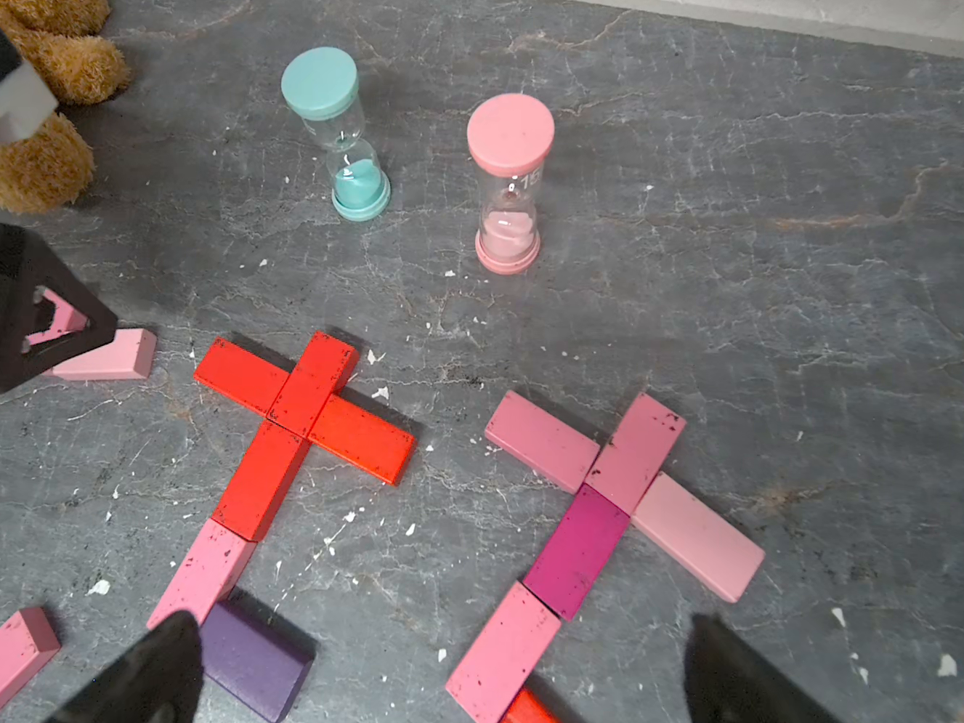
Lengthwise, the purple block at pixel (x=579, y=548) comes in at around 60 mm.
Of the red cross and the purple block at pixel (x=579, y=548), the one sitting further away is the red cross.
